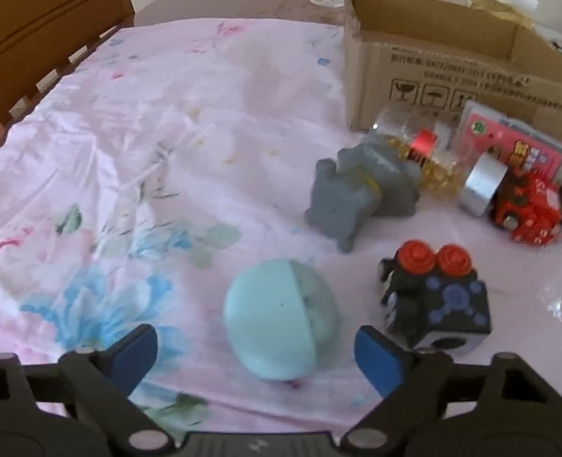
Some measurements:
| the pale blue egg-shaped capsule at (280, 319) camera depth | 149 mm |
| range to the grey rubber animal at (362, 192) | 185 mm |
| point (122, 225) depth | 210 mm |
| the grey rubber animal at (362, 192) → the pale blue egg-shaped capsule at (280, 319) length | 78 mm |
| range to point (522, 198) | 204 mm |
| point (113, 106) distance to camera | 302 mm |
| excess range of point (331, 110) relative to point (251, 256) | 100 mm |
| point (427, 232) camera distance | 218 mm |
